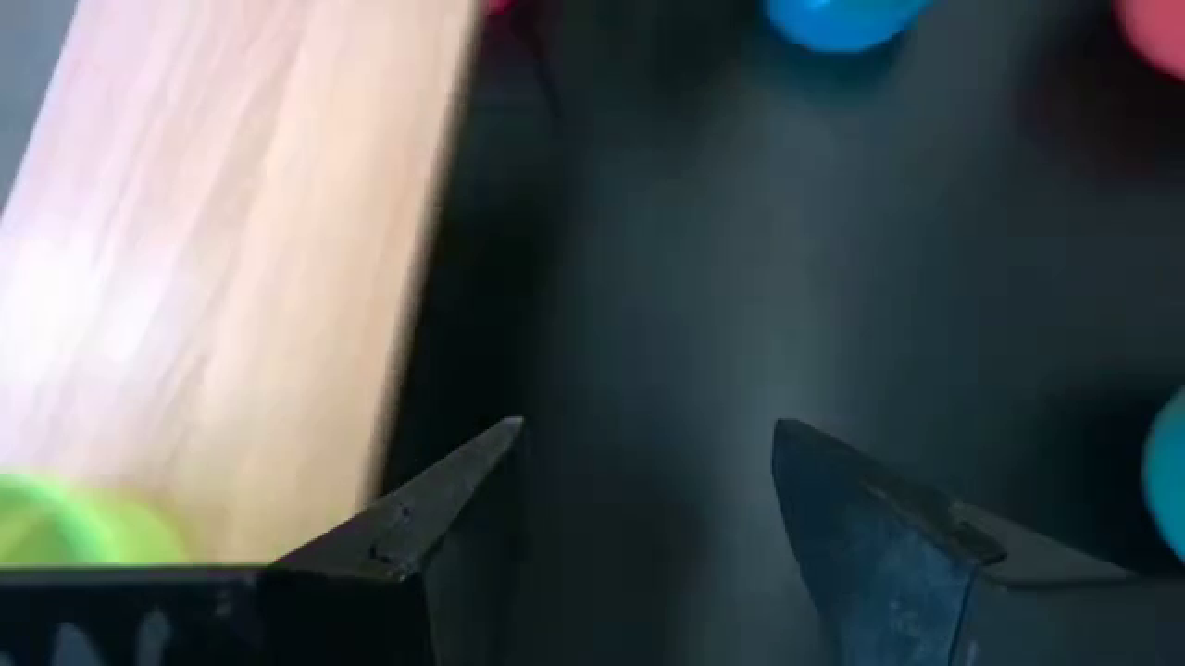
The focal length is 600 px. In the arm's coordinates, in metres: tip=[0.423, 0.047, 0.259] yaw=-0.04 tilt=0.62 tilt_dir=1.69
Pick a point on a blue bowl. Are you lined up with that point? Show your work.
Blue bowl: at (837, 26)
Where the gripper would land if lowered straight down: (665, 483)
Error right in the picture ≈ 0.117 m
Error up in the picture ≈ 0.278 m
Picture right, in the arm's axes = (cos(yaw), sin(yaw)) = (cos(-0.04), sin(-0.04)) = (0.999, -0.040)
Picture up, in the arm's axes = (-sin(yaw), cos(yaw)) = (0.040, 0.999)
Move = error right × picture right + error up × picture up = 0.117 × (0.999, -0.040) + 0.278 × (0.040, 0.999) = (0.128, 0.273) m
Target = tip + move = (0.423, 0.047) + (0.128, 0.273) = (0.551, 0.320) m
Distance to move = √(0.128² + 0.273²) = 0.302 m
Lined up (within 0.02 m)? 0.302 ≥ 0.02, so no
